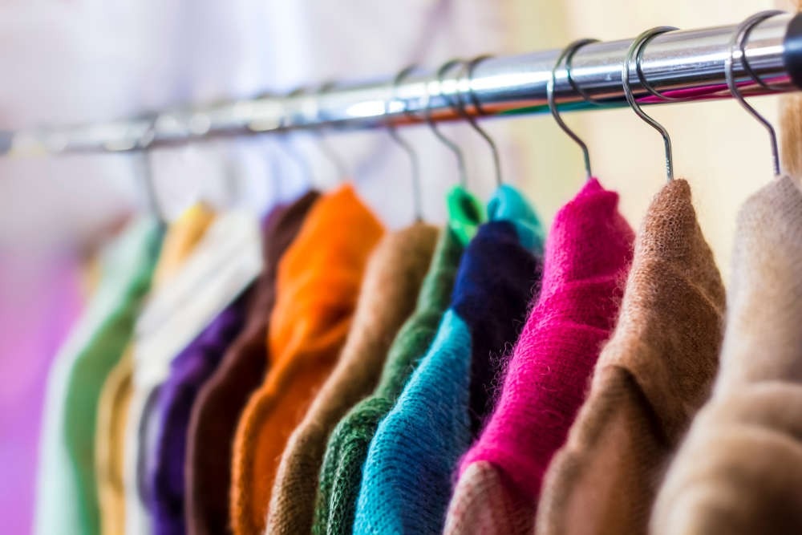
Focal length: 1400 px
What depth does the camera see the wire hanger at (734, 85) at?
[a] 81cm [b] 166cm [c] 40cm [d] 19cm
[a]

